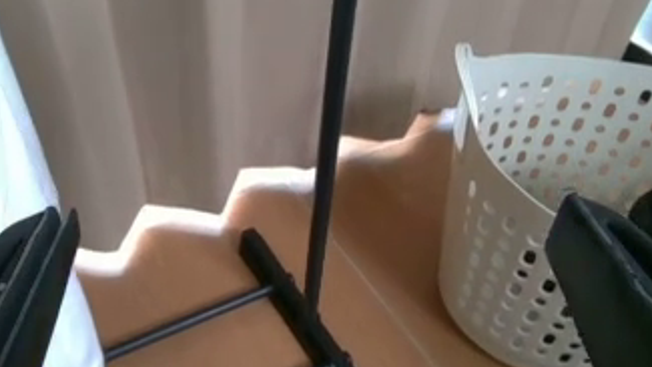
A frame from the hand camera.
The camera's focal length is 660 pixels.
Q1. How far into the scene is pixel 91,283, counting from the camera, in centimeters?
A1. 100.4 cm

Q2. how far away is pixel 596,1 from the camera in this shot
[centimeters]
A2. 134.7 cm

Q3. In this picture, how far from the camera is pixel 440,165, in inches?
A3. 50.6 in

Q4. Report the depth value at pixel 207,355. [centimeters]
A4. 92.6 cm

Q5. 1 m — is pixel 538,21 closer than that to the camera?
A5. no

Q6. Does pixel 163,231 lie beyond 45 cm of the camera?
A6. yes

